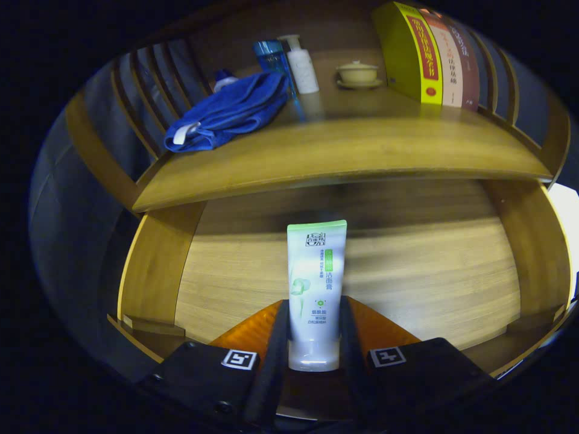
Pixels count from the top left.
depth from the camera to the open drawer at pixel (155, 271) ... 23 cm.
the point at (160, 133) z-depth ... 26 cm.
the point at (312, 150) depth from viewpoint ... 18 cm.
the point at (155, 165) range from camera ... 27 cm.
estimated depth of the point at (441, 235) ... 21 cm.
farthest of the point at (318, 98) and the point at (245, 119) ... The point at (318, 98).
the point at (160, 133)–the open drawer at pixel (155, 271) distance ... 26 cm.
